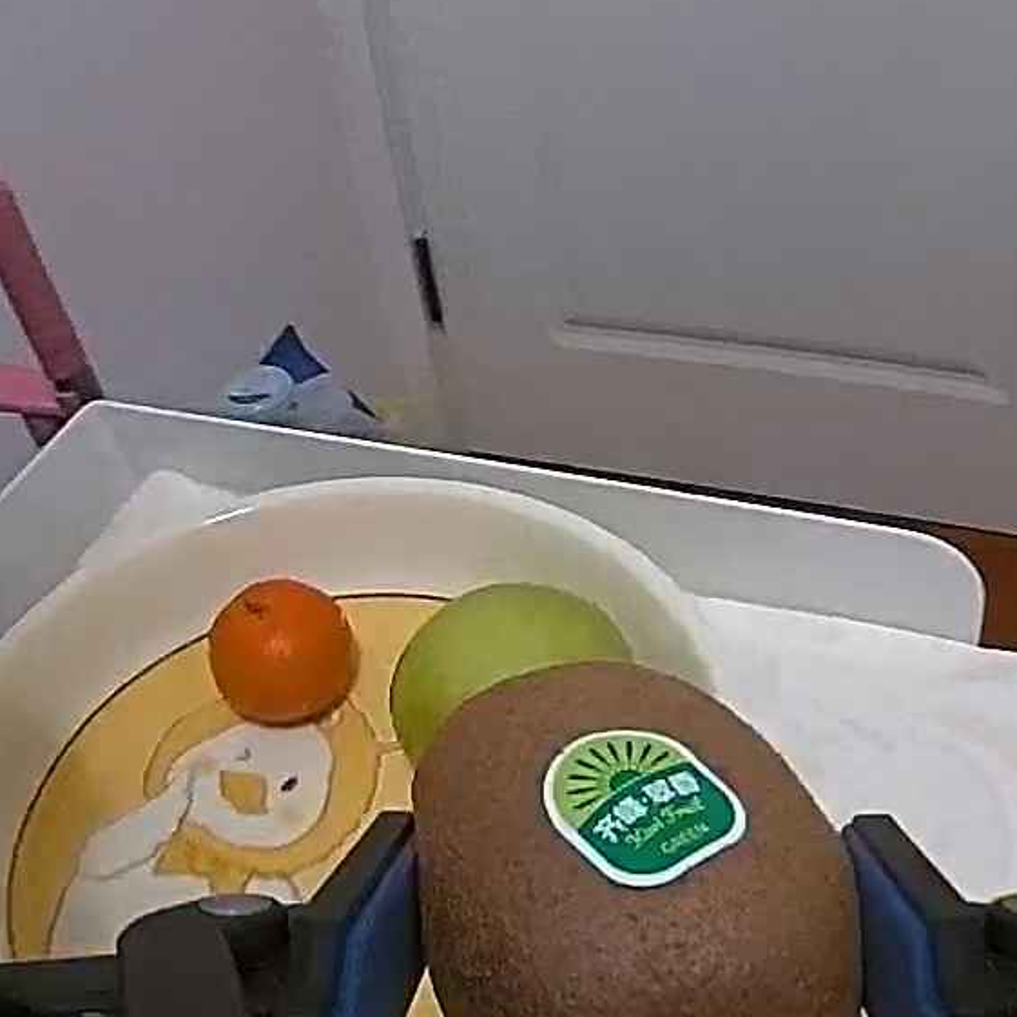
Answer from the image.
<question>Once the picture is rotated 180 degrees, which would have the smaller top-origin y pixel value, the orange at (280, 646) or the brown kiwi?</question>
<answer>the brown kiwi</answer>
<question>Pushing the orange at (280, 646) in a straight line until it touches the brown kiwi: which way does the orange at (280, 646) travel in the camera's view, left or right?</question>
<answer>right</answer>
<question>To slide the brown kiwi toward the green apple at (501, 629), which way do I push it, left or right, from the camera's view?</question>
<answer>left</answer>
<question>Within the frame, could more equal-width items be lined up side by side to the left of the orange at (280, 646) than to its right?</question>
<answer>no</answer>
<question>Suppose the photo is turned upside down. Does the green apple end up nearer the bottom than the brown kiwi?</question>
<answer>yes</answer>
